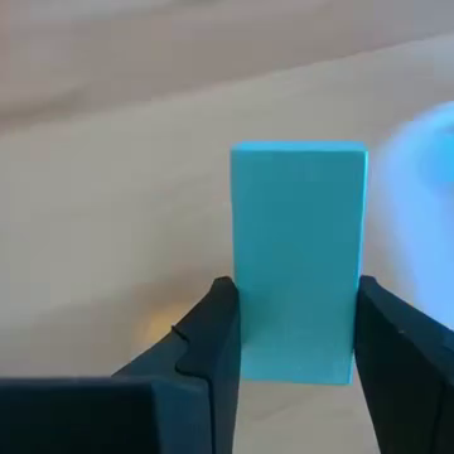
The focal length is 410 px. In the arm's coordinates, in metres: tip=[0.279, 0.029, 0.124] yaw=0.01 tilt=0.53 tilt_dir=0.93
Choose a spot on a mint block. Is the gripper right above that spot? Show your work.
Mint block: pixel (298, 257)
Where the gripper would land: (293, 303)
Error right in the image ≈ -0.006 m
Error up in the image ≈ 0.012 m
Image right, in the arm's axes = (cos(yaw), sin(yaw)) = (cos(0.01), sin(0.01)) = (1.000, 0.010)
Image up, in the arm's axes = (-sin(yaw), cos(yaw)) = (-0.010, 1.000)
Move = error right × image right + error up × image up = -0.006 × (1.000, 0.010) + 0.012 × (-0.010, 1.000) = (-0.006, 0.012) m
Target = tip + move = (0.279, 0.029) + (-0.006, 0.012) = (0.273, 0.041) m
Length of the move = √((-0.006)² + 0.012²) = 0.013 m
Lined up (within 0.02 m)? 0.013 < 0.02, so yes
